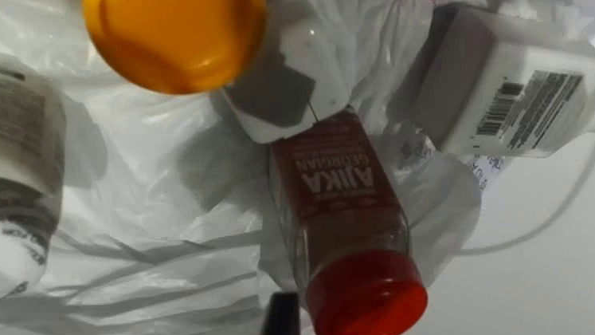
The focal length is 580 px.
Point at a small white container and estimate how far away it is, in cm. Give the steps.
Location: (524, 88)
Edge pixels: (522, 155), (549, 26)
Size in the image = √((549 - 522)² + (155 - 26)²) = 132 px
Actual size ≈ 6.0 cm
Distance from the camera = focal length × actual size / size in the image = 580 × 6.0 / 132 = 26.4 cm
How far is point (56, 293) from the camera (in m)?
0.270
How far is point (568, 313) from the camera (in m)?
0.498
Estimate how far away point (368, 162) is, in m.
0.240
